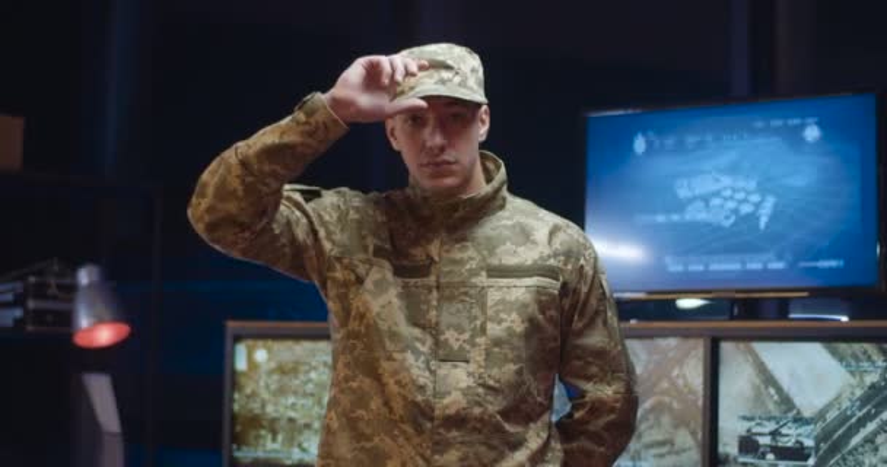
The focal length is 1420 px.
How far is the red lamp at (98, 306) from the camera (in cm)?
412.5
